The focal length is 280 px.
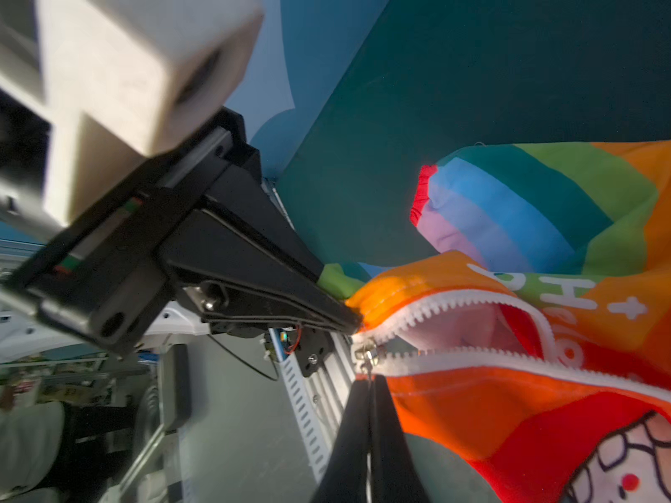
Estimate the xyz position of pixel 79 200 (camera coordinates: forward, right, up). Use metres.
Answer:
(0.089, -0.074, 0.014)

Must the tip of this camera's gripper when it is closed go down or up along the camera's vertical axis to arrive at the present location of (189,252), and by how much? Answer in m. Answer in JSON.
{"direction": "up", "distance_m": 0.044}

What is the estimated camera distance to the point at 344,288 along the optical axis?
0.124 metres

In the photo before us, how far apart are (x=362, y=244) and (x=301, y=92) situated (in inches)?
13.97

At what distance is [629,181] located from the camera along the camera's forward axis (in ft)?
0.638

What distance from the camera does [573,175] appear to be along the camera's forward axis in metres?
0.227

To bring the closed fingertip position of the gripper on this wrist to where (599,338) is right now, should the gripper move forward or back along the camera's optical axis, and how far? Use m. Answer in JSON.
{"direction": "forward", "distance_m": 0.076}

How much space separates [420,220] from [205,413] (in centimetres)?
61.3

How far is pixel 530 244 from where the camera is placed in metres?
0.247

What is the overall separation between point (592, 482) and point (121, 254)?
0.922ft

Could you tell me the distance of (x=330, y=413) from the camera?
0.405 metres

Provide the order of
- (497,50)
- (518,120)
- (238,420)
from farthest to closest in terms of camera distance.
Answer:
(238,420)
(497,50)
(518,120)

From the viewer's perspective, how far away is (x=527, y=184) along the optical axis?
258 millimetres

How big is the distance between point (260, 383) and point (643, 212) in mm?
555

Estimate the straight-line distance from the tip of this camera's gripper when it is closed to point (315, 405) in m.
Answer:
0.370

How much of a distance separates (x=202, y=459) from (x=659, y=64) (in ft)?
2.878

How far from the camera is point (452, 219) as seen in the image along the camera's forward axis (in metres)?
0.303

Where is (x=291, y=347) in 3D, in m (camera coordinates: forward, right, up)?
(0.473, -0.068, -0.142)

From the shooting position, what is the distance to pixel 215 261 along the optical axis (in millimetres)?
109

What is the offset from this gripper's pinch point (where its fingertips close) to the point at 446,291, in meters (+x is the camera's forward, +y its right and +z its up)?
(0.016, 0.038, 0.029)

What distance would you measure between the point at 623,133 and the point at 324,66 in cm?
50.4

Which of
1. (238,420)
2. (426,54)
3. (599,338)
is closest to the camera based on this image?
(599,338)

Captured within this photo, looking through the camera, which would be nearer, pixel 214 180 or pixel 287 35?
pixel 214 180

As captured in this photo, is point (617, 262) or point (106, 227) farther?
point (617, 262)

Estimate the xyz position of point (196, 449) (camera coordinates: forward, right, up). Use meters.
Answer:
(0.655, -0.286, -0.387)

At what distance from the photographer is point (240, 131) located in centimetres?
14.1

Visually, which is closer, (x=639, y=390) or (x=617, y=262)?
(x=639, y=390)
